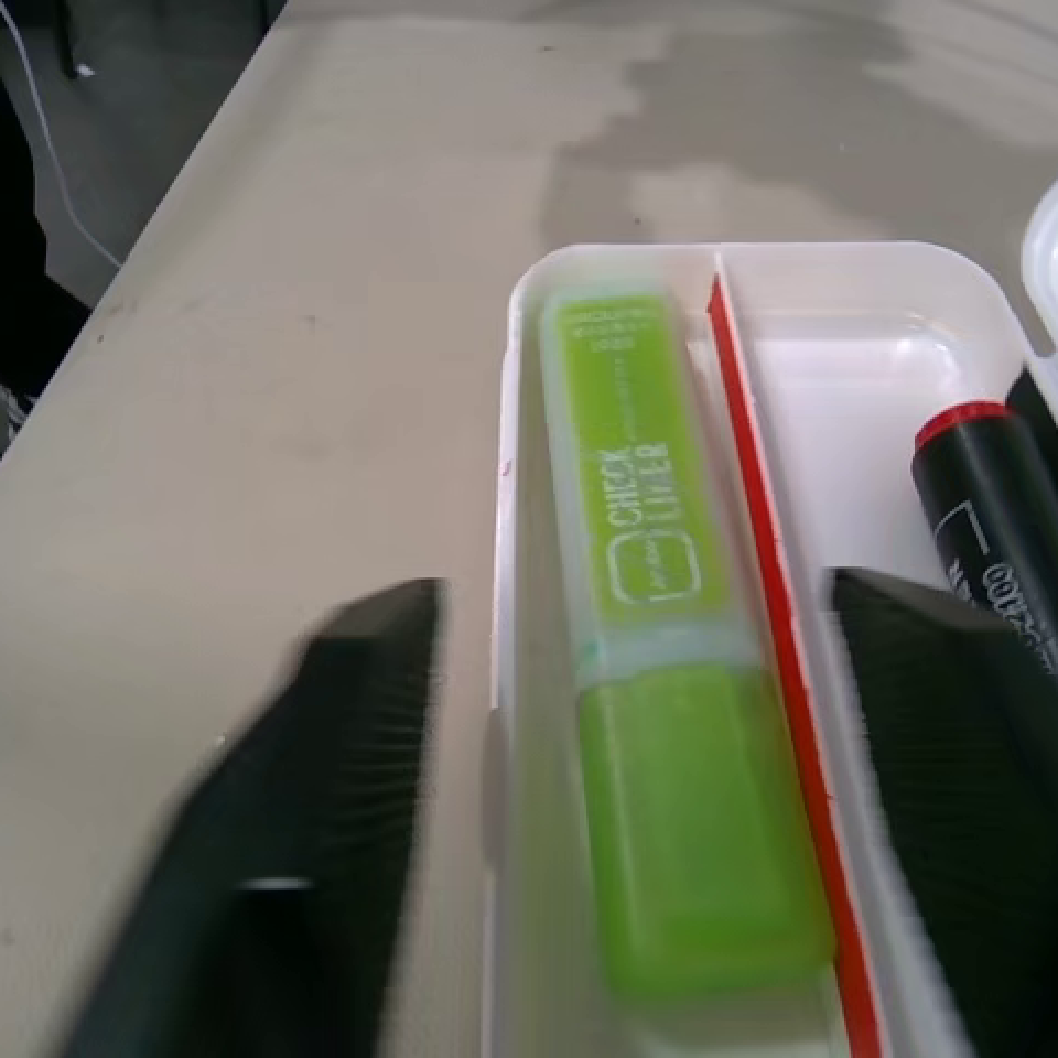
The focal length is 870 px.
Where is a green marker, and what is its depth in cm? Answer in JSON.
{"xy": [708, 893], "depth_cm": 9.9}
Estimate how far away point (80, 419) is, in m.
0.165
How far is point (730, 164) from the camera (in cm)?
22.3
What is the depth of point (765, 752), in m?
0.109
